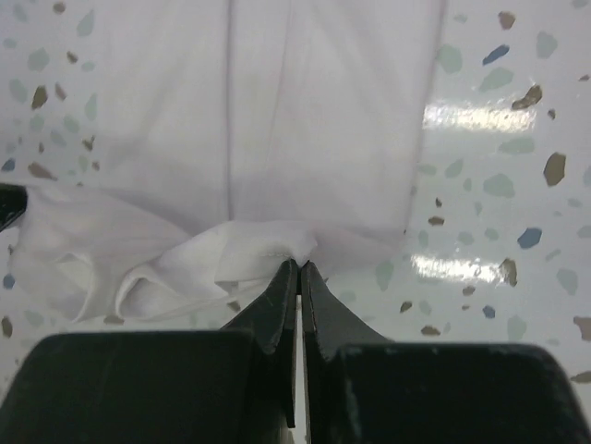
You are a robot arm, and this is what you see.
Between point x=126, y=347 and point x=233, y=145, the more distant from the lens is point x=233, y=145.
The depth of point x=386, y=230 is 25 cm.
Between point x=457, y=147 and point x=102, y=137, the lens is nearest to point x=457, y=147.
